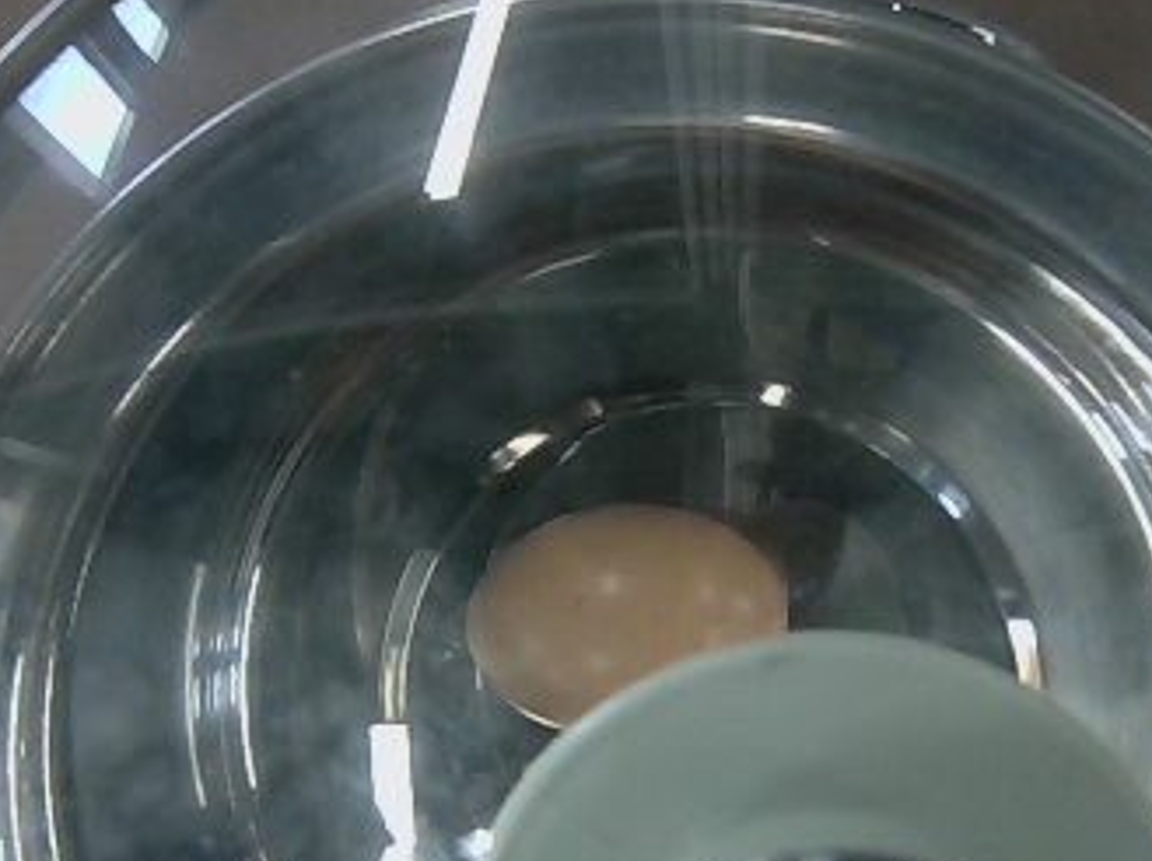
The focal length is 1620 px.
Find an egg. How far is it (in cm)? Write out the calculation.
Pixel: (604, 596)
Edges: (473, 658), (747, 541)
Apparent span = √((747 - 473)² + (658 - 541)²) = 298 px
True span ≈ 5.2 cm
Distance from the camera = focal length × true span / apparent span = 1620 × 5.2 / 298 = 28.3 cm
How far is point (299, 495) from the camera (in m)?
0.26
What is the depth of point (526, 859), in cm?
15.2
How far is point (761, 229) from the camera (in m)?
0.25
